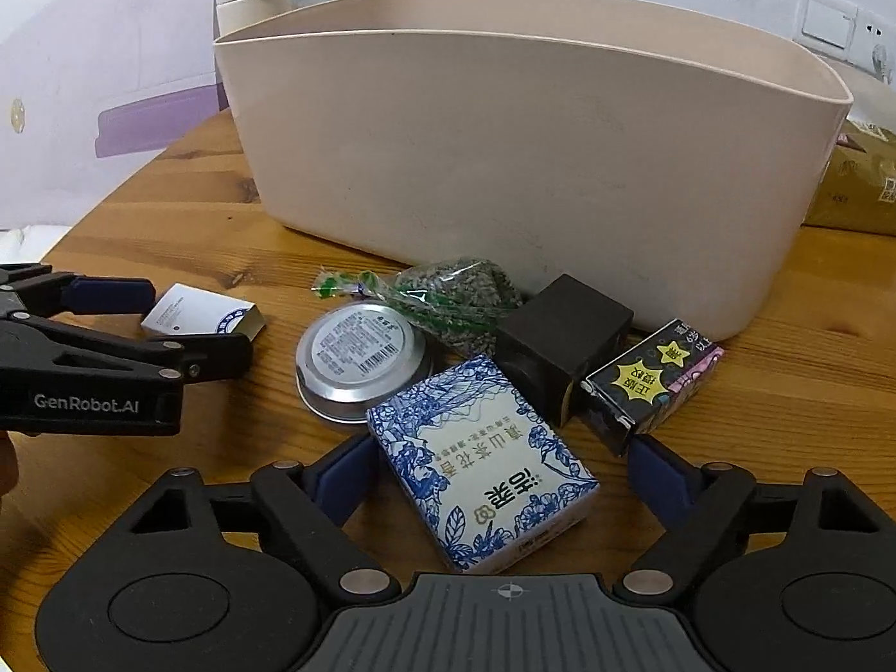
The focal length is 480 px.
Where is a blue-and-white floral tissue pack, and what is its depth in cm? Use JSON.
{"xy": [494, 484], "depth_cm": 12.9}
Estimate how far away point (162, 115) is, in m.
0.558
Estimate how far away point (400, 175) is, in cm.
17.7
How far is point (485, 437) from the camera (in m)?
0.139
